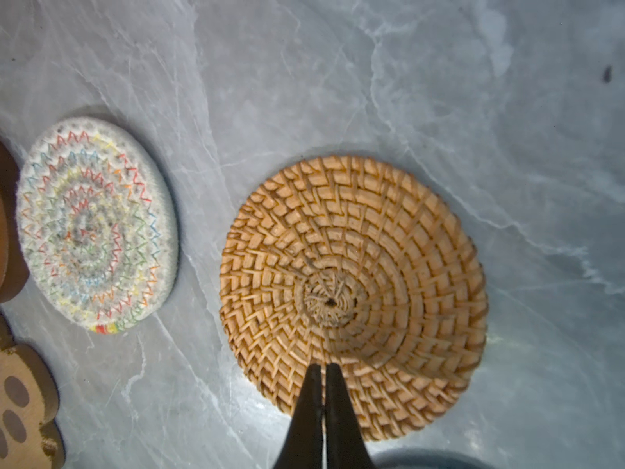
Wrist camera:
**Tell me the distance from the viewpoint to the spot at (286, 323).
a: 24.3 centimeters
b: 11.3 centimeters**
b

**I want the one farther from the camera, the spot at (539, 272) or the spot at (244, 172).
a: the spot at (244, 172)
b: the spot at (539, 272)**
a

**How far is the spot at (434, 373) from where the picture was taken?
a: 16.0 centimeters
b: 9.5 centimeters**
b

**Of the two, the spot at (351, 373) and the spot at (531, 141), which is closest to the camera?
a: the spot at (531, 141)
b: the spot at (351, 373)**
a

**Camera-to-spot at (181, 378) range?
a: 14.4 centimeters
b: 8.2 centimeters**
a

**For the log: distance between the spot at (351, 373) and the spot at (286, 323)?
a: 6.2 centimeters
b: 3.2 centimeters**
b

